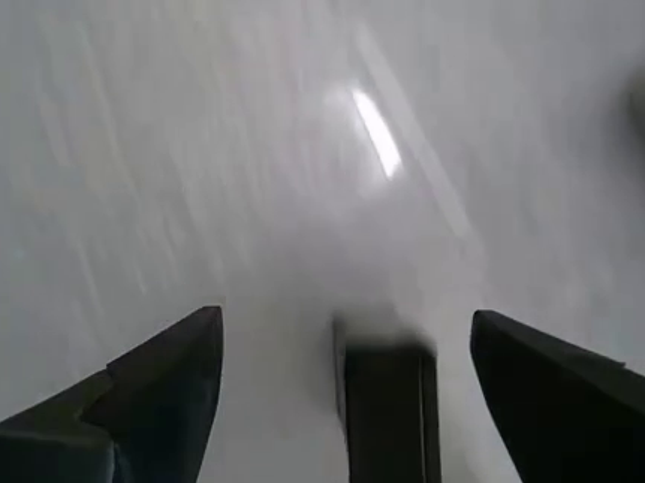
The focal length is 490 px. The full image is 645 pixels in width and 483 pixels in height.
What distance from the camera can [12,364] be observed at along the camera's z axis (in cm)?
24.4

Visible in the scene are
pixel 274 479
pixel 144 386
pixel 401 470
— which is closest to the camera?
pixel 144 386

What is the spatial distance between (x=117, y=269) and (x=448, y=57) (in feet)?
0.662

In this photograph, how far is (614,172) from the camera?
0.815 feet

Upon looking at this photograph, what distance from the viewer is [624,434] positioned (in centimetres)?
6.4

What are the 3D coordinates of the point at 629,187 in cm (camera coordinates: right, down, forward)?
(15.3, -2.7, 24.8)

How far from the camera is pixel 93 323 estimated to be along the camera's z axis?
0.805 feet

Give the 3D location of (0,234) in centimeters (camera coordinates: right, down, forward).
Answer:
(-16.9, -0.4, 24.8)

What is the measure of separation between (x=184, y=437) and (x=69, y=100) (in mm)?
230

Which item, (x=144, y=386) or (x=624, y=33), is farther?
(x=624, y=33)

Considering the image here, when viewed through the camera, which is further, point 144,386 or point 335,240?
point 335,240

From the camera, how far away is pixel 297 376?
24.3cm

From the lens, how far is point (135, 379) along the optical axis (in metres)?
0.070

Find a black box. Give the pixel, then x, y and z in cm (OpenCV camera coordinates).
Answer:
(388, 416), at (2.1, 5.7, 15.9)

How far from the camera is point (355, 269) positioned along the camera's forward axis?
0.246 meters

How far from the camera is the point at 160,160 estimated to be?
0.820 feet

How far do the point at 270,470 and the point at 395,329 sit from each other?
0.310ft

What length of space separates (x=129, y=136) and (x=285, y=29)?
0.099 meters
